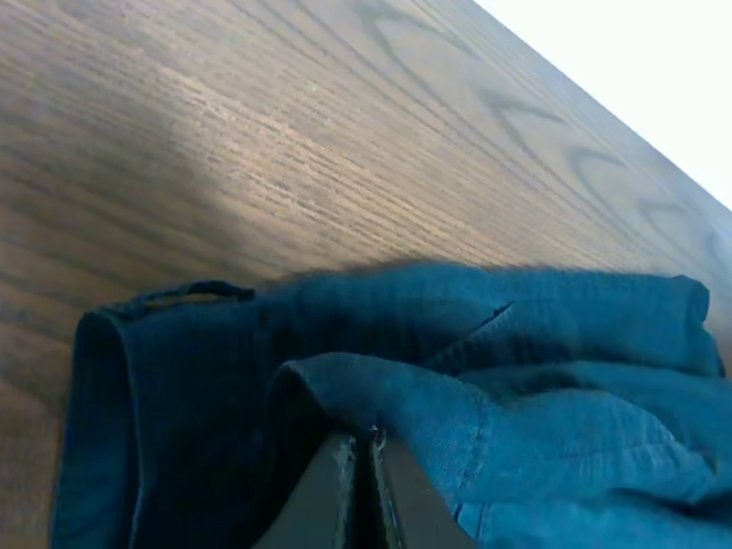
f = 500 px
Q1. How far into the scene is the spot at (224, 240), counting from the camera?
A1. I'd estimate 19cm.

Q2. For this image, is the camera closer to the spot at (386, 346) or not, when compared with the spot at (654, 240)?
A2. Yes.

Q3. Work out how far the spot at (55, 83) is from the camera's viewpoint.
A3. 17cm or so.

Q4. Work out whether the spot at (577, 54) or the spot at (72, 51) is the more distant one.
A4. The spot at (577, 54) is further.

